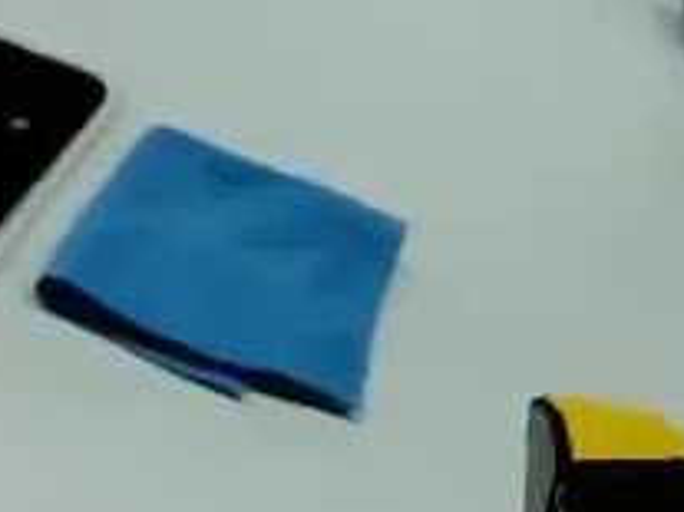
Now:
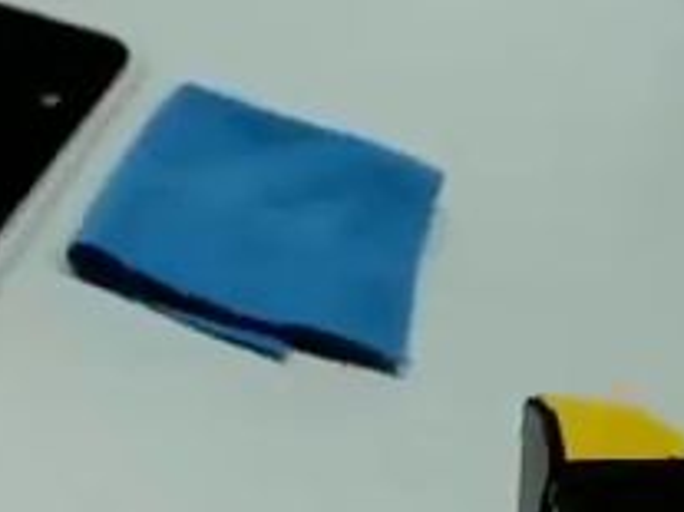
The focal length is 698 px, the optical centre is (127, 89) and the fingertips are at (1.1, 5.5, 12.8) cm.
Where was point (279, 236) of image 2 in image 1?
[246, 280]
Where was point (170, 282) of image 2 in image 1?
[137, 320]
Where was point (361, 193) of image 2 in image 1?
[328, 242]
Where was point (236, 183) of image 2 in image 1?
[206, 225]
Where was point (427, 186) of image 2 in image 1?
[391, 239]
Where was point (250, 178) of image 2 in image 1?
[220, 221]
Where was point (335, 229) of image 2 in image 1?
[301, 277]
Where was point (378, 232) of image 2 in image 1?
[342, 282]
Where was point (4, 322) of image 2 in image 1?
out of view
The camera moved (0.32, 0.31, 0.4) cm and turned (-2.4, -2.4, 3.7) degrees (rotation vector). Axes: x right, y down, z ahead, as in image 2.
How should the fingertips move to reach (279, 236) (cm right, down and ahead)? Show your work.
Match in image 1: (246, 280)
Lens distortion: small
Without the rotation = (246, 280) rotated by (2.4, 2.4, -3.7) degrees = (286, 241)
Parallax in x = 286 - 279 = 7 px, too small to triangulate
Estimated depth ≈ 22.3 cm
Right of the camera ≈ 5.0 cm
Down from the camera ≈ 4.9 cm
Offset = (right, down, depth) - fingertips = (5.0, 4.9, 22.3) - (1.1, 5.5, 12.8) = (3.9, -0.6, 9.5) cm
If I closed now, would that point be between the fingertips? no
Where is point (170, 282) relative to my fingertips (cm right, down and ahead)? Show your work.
Match in image 1: (137, 320)
Lens distortion: small
Without the rotation = (137, 320) rotated by (2.4, 2.4, -3.7) degrees = (180, 286)
Parallax in x = 180 - 170 = 10 px
Pixels from centre = 180 - 127 = 53 px
Depth = (focal length · move right - pixels from centre · move ahead) / parallax = (698 · 0.32 - 53 · 0.4) / 10 = (223.36 - 21.2) / 10 = 202.16 / 10 = 20.2 cm
Right of the camera ≈ 1.3 cm
Down from the camera ≈ 5.8 cm
Offset = (right, down, depth) - fingertips = (1.3, 5.8, 20.2) - (1.1, 5.5, 12.8) = (0.2, 0.3, 7.4) cm
If I closed now, would that point be between the fingertips? no
